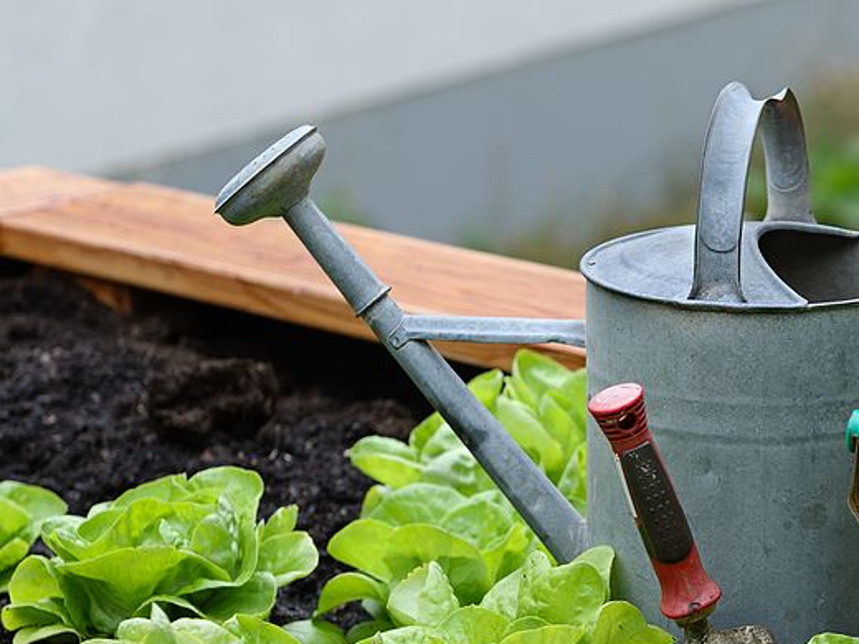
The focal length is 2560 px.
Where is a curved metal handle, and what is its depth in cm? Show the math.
Location: (735, 180)
Opposite edges: (709, 299), (773, 94)
Size in pixels = sqrt((773 - 709)**2 + (299 - 94)**2) = 215 px
True size ~ 11.7 cm
Distance from the camera = focal length * true size / size in pixels = 2560 * 11.7 / 215 = 139.3 cm
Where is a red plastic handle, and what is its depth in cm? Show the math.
Location: (654, 504)
Opposite edges: (612, 385), (697, 620)
Size in pixels = sqrt((697 - 612)**2 + (620 - 385)**2) = 250 px
True size ~ 13.5 cm
Distance from the camera = focal length * true size / size in pixels = 2560 * 13.5 / 250 = 138.2 cm
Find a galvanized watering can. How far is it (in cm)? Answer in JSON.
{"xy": [699, 367], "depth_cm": 141.8}
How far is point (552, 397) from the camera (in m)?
1.784
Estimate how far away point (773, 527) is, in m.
1.444
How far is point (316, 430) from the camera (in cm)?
200.6
